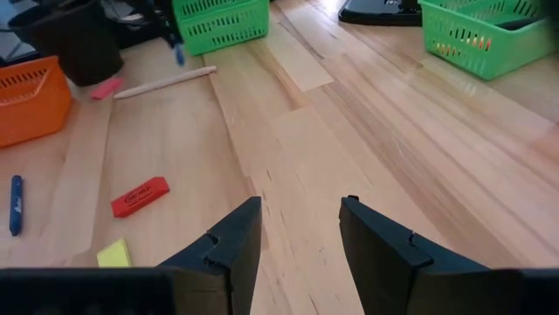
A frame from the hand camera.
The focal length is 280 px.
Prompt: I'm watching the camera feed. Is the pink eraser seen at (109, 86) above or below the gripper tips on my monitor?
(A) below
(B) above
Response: B

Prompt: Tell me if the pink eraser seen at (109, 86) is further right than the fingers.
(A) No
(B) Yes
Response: A

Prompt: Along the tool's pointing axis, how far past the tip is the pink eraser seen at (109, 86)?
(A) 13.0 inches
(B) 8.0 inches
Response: A

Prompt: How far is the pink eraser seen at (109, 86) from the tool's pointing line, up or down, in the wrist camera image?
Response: 0.4 inches up

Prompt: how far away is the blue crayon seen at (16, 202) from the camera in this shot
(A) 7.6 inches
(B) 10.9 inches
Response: B

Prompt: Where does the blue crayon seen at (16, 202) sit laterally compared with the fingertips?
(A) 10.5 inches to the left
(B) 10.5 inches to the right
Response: A

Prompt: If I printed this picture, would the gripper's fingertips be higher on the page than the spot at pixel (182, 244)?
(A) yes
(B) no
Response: A

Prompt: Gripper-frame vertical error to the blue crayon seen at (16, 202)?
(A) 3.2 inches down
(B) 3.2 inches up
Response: A

